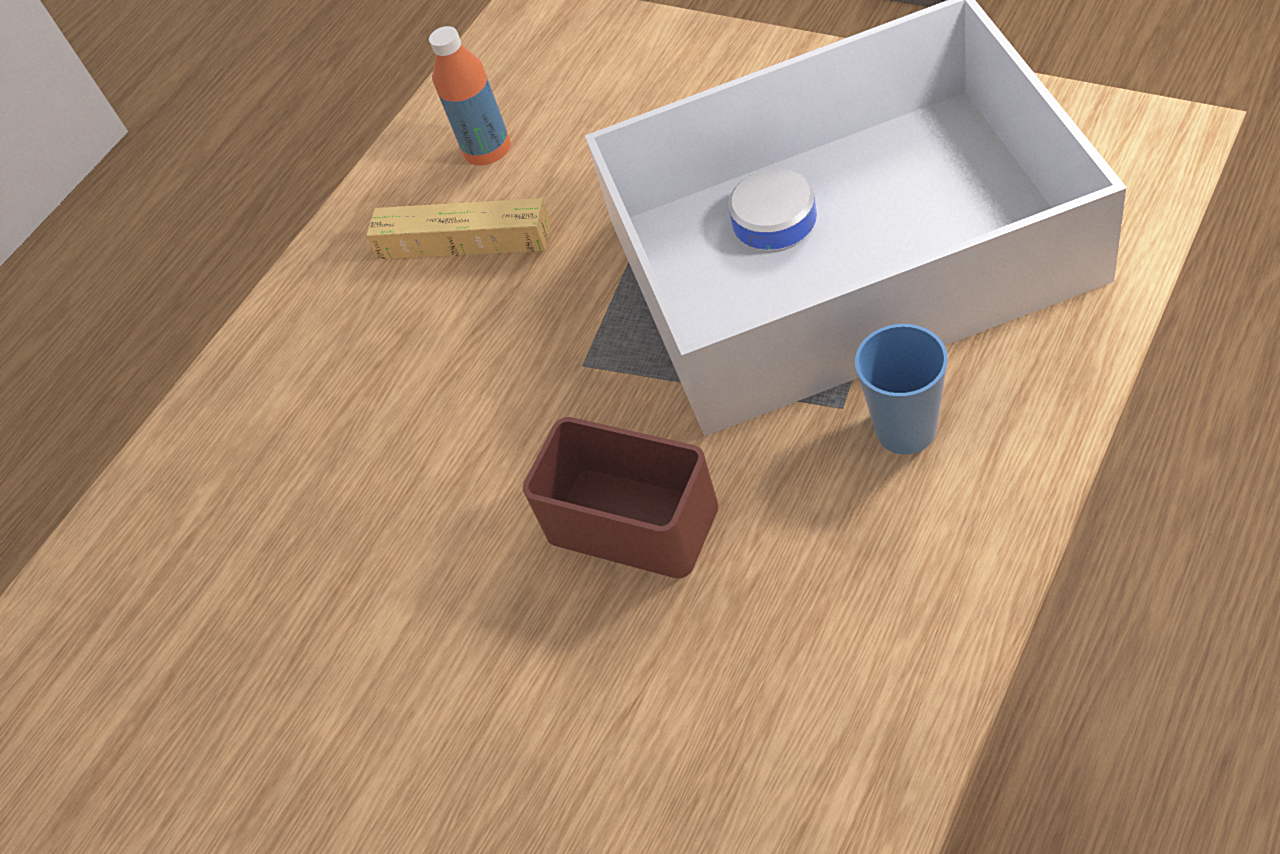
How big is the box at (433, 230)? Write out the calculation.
True size ≈ 19.3 cm
Endpoints: (367, 234), (550, 224)
Apparent size = sqrt((550 - 367)^2 + (234 - 224)^2) = 183 px
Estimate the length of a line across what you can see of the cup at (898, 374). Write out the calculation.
True size ≈ 10.9 cm
Endpoints: (887, 448), (907, 324)
Apparent size = sqrt((907 - 887)^2 + (448 - 324)^2) = 126 px
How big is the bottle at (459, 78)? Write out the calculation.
True size ≈ 16.0 cm
Endpoints: (439, 28), (493, 162)
Apparent size = sqrt((493 - 439)^2 + (162 - 28)^2) = 144 px
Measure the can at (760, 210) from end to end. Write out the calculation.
True size ≈ 8.2 cm
Endpoints: (730, 215), (815, 203)
Apparent size = sqrt((815 - 730)^2 + (215 - 203)^2) = 86 px
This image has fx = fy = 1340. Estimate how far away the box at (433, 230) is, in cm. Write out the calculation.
Depth = focal length * true size / apparent size = 1340 * 19.3 / 183 = 141.3 cm
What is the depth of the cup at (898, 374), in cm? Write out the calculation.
Depth = focal length * true size / apparent size = 1340 * 10.9 / 126 = 115.9 cm
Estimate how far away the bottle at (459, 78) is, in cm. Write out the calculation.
Depth = focal length * true size / apparent size = 1340 * 16.0 / 144 = 148.9 cm
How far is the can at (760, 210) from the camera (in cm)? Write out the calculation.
Depth = focal length * true size / apparent size = 1340 * 8.2 / 86 = 127.8 cm
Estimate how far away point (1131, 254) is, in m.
1.237
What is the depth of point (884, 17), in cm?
253.5
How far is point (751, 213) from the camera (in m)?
1.310
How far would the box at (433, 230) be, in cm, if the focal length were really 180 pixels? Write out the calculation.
Depth = focal length * true size / apparent size = 180 * 19.3 / 183 = 19.0 cm
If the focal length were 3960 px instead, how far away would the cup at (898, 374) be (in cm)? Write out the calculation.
Depth = focal length * true size / apparent size = 3960 * 10.9 / 126 = 342.6 cm
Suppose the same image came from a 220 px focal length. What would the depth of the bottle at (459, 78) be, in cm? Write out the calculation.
Depth = focal length * true size / apparent size = 220 * 16.0 / 144 = 24.4 cm
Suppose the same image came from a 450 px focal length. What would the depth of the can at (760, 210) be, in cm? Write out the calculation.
Depth = focal length * true size / apparent size = 450 * 8.2 / 86 = 42.9 cm
